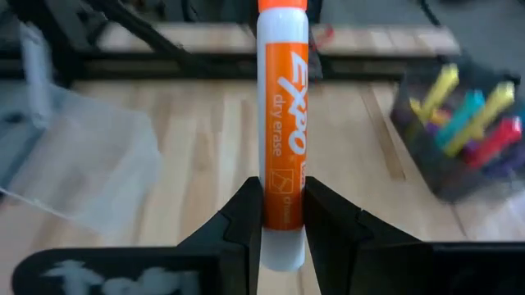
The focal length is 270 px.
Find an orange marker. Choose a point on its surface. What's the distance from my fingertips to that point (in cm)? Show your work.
Where the fingertips would meet: pixel (286, 190), depth ≈ 10.9 cm
Orange marker: pixel (283, 123), depth ≈ 8.9 cm
Ahead = object depth − fingertip depth = 8.9 − 10.9 = -2.0 cm
Right of the fingertips ≈ -0.3 cm
Down from the fingertips ≈ -2.6 cm
Distance = √(ahead² + right² + down²) = √((-2.0)² + (-0.3)² + (-2.6)²) = 3.3 cm
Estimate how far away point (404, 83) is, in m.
0.393
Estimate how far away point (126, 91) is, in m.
0.469
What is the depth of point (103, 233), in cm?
31.9
